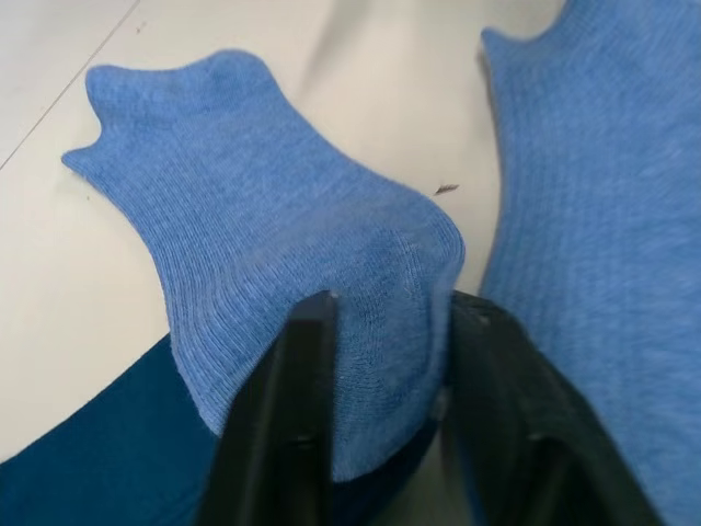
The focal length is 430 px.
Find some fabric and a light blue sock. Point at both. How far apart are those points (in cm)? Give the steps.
Fabric: pixel (129, 459), depth ≈ 11.5 cm
Light blue sock: pixel (254, 216), depth ≈ 13.4 cm
Offset in the image plane ≈ 7.4 cm
Depth offset = 13.4 − 11.5 = 1.9 cm
Total distance = √(offset in the image plane² + depth offset²) = √(7.4² + 1.9²) = 7.6 cm
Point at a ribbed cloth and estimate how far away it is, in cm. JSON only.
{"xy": [595, 265], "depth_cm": 10.1}
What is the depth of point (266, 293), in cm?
10.6
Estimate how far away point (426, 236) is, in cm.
11.1
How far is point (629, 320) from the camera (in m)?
0.093
